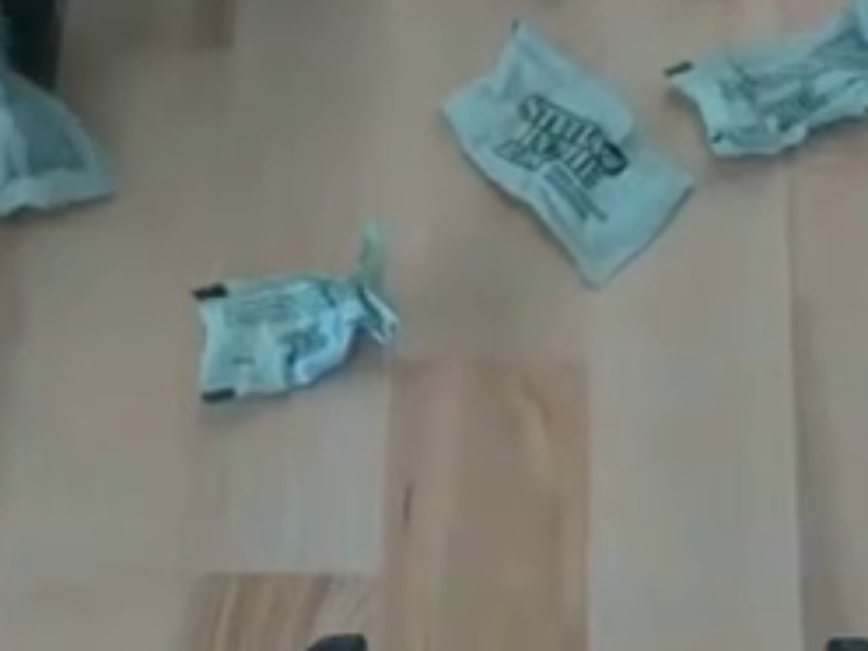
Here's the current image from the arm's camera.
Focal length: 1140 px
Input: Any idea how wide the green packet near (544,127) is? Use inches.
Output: 1.3
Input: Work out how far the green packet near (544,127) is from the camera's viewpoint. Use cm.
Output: 25.5
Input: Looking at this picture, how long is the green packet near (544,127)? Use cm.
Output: 5.4
